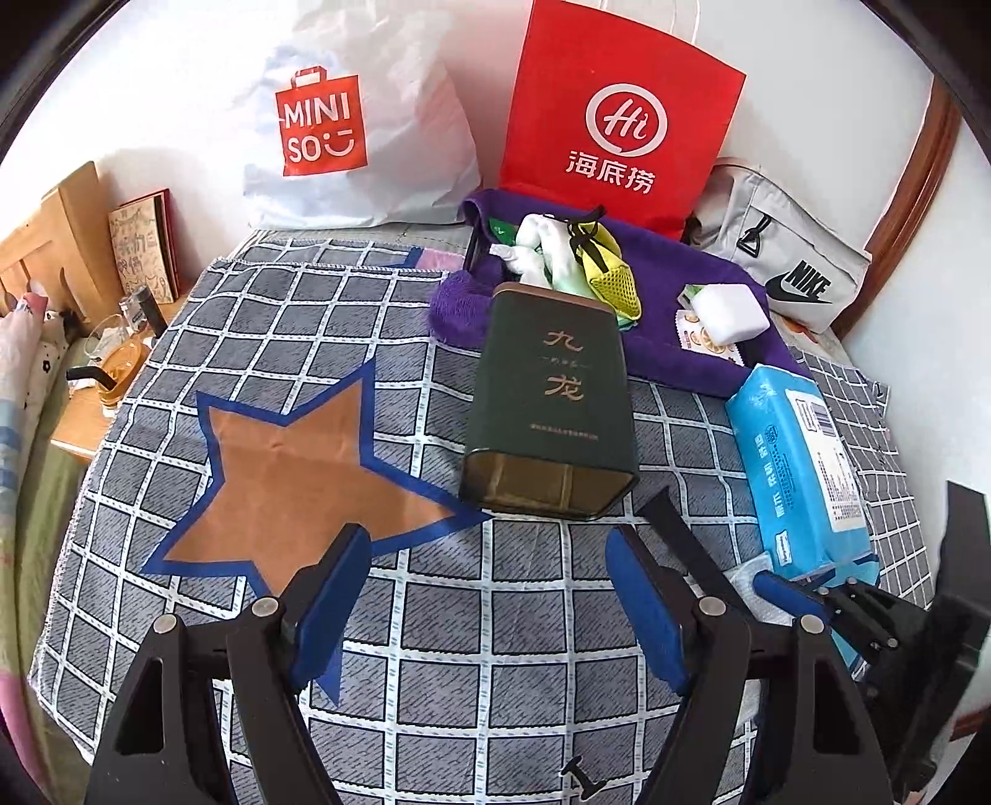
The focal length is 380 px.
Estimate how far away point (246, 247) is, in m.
0.303
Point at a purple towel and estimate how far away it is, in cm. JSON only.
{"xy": [682, 353], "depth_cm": 25.2}
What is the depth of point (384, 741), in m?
0.128
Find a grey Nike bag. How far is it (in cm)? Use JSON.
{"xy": [793, 261], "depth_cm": 34.0}
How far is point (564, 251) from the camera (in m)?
0.281
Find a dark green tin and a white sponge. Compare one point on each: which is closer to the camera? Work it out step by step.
Dark green tin: pixel (552, 397), depth ≈ 17.2 cm
White sponge: pixel (731, 310), depth ≈ 27.2 cm
Depths: 17.2 < 27.2
Closer: dark green tin
